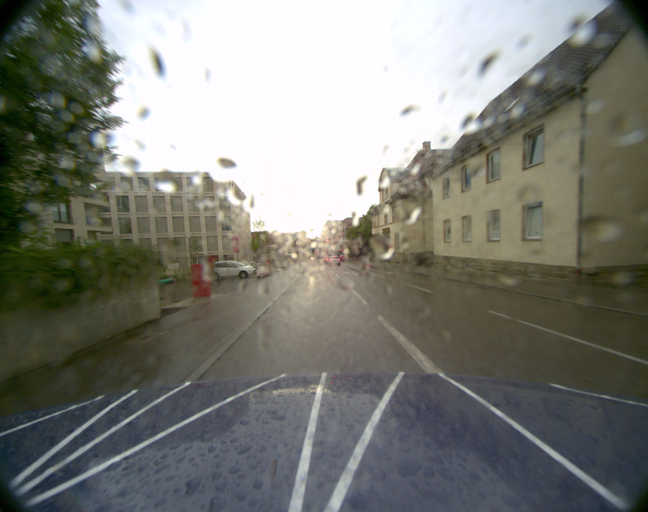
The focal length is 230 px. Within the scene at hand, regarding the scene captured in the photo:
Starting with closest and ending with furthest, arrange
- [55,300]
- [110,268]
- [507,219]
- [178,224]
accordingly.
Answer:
[55,300], [110,268], [507,219], [178,224]

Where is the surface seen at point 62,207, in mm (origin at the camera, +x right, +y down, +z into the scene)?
(-6497, -1259, 5620)

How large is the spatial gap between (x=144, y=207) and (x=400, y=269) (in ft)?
147

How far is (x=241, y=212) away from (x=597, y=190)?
45536mm

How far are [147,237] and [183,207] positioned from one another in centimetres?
814

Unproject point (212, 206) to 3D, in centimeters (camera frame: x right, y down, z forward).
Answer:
(-2149, -1000, 4352)

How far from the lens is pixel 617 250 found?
7807 millimetres

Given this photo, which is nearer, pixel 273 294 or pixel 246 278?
pixel 273 294

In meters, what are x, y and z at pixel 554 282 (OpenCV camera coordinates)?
(8.92, 0.91, 8.85)

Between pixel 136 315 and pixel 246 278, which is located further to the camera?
pixel 246 278

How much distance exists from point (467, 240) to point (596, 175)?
22.2 ft

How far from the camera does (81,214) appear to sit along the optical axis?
23069 millimetres

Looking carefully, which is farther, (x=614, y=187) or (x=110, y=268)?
(x=614, y=187)

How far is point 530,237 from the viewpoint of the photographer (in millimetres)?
9994

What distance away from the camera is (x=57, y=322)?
361 centimetres

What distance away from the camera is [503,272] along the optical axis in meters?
11.3

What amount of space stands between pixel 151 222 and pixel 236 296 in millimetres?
41745

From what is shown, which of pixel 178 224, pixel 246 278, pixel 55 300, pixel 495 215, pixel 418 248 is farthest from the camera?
pixel 178 224

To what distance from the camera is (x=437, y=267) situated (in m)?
17.6

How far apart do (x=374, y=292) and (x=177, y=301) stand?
8.25 meters

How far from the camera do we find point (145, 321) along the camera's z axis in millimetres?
5415

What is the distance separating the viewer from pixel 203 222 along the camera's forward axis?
141ft

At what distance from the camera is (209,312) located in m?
7.20
